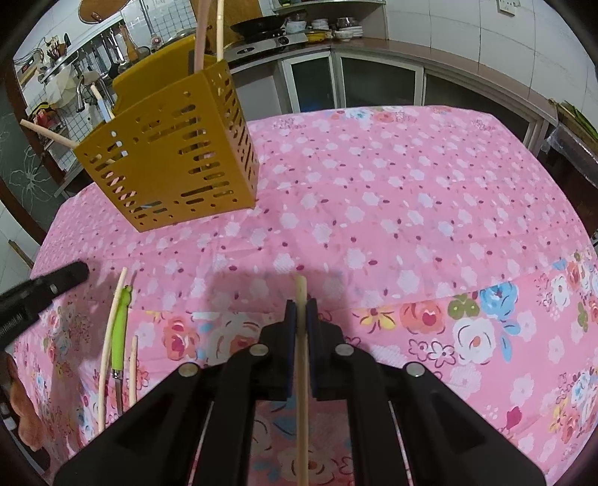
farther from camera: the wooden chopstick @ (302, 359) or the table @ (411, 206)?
The table
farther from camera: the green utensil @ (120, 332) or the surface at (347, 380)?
The green utensil @ (120, 332)
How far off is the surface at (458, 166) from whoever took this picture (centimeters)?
About 20.0 cm
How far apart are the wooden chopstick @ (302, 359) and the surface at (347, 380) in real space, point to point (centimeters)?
About 5.4 cm
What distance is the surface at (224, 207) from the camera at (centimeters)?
About 20.7 cm
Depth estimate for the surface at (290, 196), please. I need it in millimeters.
About 204 mm
